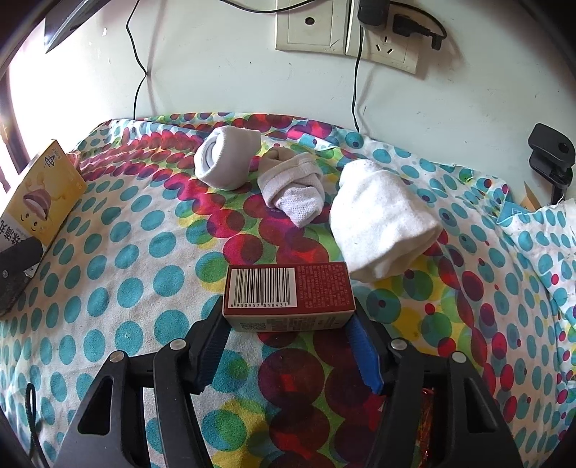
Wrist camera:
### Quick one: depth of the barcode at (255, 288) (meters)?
0.102 meters.

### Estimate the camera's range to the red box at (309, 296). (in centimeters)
10.0 centimeters.

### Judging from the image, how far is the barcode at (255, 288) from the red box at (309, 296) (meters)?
0.025 meters.

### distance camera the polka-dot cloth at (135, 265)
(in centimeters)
14.0 centimeters.

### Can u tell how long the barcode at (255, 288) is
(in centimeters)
3.1 centimeters.

